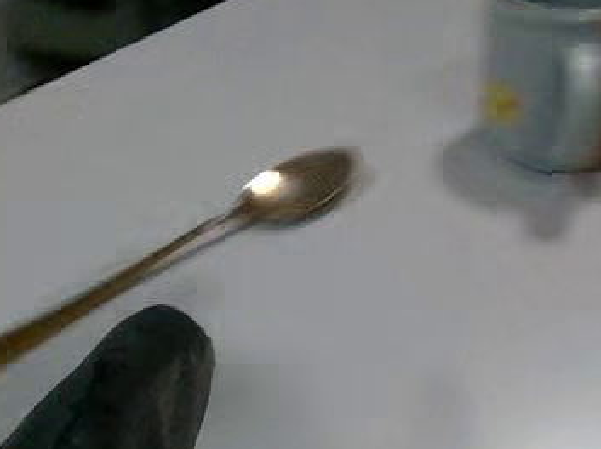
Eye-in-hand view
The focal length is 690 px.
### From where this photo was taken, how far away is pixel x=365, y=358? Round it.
25 cm.

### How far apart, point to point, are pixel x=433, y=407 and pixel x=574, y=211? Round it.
13 cm.

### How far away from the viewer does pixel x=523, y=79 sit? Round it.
30 cm.

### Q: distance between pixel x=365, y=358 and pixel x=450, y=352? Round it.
3 cm.

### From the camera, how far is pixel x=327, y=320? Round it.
27 cm.

